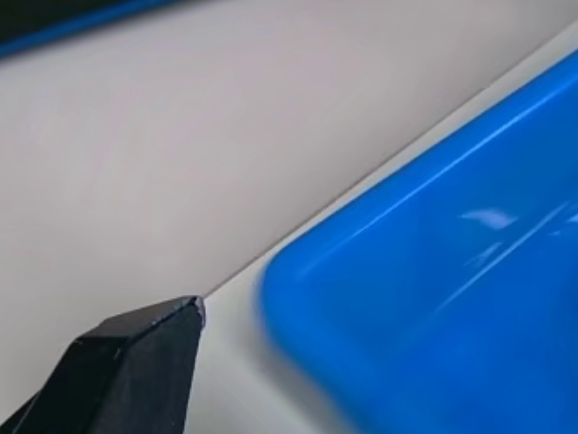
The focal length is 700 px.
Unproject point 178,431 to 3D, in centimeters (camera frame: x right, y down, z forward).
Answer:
(-1.5, 2.9, 9.4)

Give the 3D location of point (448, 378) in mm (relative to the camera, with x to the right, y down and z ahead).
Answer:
(45, 46, 191)

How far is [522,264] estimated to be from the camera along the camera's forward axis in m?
0.214

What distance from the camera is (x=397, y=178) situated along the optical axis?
0.175 meters

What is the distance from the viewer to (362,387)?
0.146 meters

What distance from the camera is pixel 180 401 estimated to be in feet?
0.312

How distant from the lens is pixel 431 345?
198 millimetres

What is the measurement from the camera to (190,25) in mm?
336

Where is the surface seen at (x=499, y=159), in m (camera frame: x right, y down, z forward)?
(0.059, -0.016, 0.191)

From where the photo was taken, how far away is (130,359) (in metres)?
0.077

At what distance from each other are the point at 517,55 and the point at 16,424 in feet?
0.976

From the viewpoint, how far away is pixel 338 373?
0.149 metres

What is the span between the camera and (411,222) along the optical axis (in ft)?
0.584
